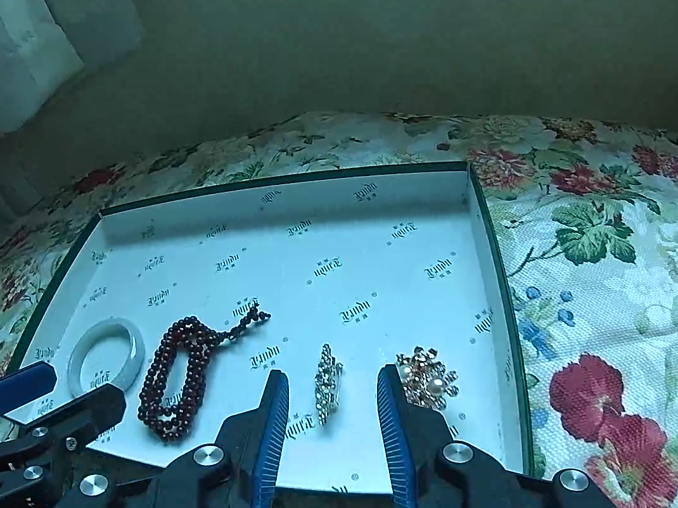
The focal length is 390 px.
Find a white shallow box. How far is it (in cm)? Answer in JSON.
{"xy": [361, 266], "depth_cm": 25.1}
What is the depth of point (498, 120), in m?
0.386
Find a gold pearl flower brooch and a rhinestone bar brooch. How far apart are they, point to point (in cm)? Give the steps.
Gold pearl flower brooch: at (429, 372), depth ≈ 17.9 cm
Rhinestone bar brooch: at (326, 384), depth ≈ 19.6 cm
Difference across the image ≈ 5.0 cm
Depth difference = 19.6 - 17.9 = 1.7 cm
Straight-line distance = √(difference across the image² + depth difference²) = √(5.0² + 1.7²) = 5.3 cm
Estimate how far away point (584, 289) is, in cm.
20.7
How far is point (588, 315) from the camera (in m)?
0.194
